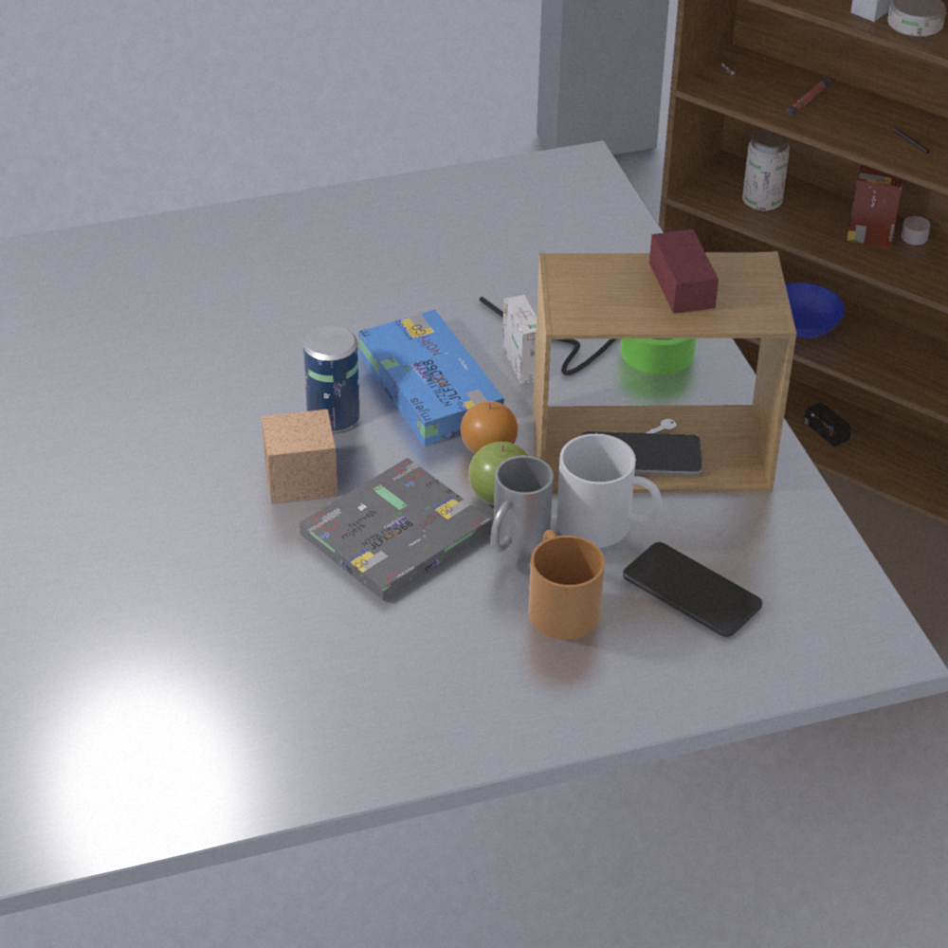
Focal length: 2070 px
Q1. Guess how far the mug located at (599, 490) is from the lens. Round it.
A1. Approximately 2.4 m.

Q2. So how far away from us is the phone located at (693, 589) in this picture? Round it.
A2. Approximately 2.4 m.

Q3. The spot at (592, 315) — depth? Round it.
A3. Approximately 2.4 m.

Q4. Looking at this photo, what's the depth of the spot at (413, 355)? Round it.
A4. Approximately 2.6 m.

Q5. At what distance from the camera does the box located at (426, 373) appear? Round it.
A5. Approximately 2.6 m.

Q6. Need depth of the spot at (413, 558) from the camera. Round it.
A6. Approximately 2.4 m.

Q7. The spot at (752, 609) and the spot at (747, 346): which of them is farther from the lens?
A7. The spot at (747, 346).

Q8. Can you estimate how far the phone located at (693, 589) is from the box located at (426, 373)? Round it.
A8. Approximately 0.5 m.

